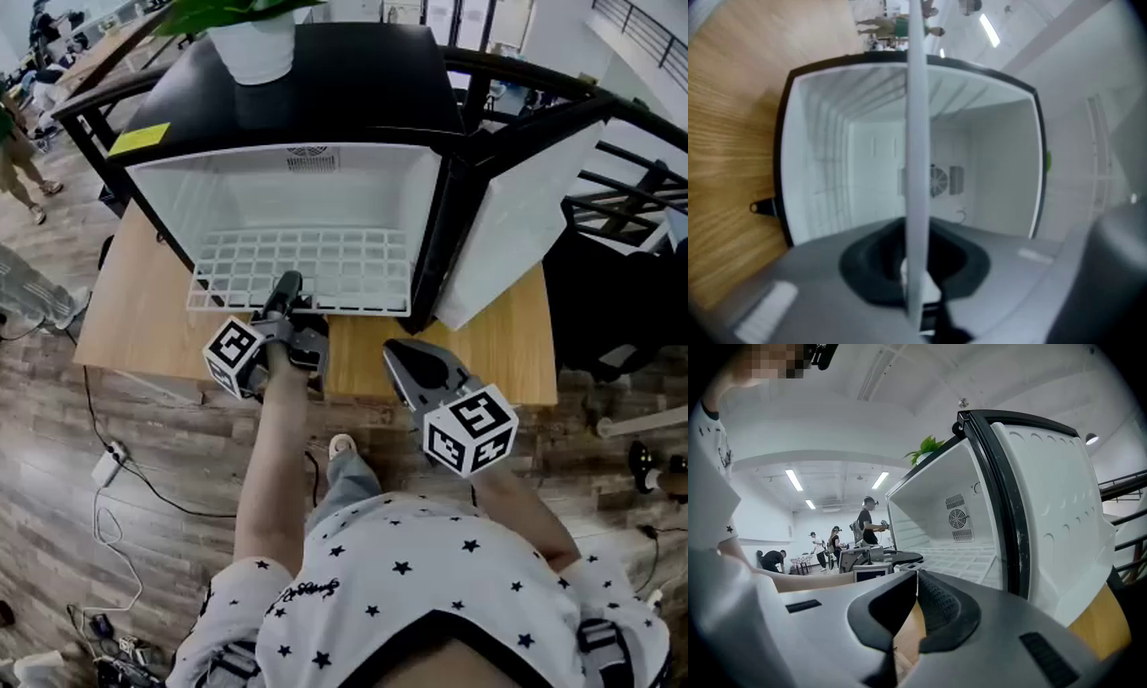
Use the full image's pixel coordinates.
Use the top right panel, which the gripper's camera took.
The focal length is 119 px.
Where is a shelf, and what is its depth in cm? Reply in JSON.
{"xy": [917, 115], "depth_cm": 7.3}
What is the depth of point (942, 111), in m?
0.260
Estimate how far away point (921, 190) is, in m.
0.071
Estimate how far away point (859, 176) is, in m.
0.318
